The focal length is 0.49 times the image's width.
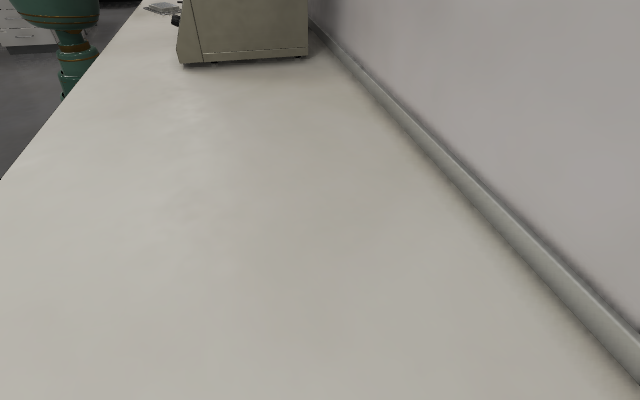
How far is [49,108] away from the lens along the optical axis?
267.4 centimetres

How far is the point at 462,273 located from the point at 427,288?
0.171 ft

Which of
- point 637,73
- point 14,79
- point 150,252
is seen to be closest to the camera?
point 637,73

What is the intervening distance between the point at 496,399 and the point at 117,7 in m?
7.447

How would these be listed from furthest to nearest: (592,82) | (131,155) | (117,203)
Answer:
1. (131,155)
2. (117,203)
3. (592,82)

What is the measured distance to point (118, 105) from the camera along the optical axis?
2.344ft

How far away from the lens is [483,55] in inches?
16.91

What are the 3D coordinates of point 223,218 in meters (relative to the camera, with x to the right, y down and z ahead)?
(-0.135, 0.026, 0.451)

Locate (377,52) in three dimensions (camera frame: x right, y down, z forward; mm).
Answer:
(132, -338, 736)

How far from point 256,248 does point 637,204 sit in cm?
38.8

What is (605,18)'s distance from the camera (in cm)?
28.5

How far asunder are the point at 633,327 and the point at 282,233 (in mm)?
376

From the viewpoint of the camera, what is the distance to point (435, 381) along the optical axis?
29.5cm

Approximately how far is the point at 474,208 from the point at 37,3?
5.820ft

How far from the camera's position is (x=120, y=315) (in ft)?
1.113

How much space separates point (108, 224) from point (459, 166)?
0.515m

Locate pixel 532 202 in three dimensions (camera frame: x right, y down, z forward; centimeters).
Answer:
(25.8, 0.3, 39.0)

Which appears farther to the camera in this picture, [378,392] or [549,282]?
[549,282]

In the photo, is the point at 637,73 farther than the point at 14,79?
No

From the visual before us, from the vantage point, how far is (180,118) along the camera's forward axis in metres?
0.673

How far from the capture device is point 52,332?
0.324 meters

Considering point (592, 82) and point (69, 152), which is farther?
point (69, 152)

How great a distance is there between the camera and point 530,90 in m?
0.369
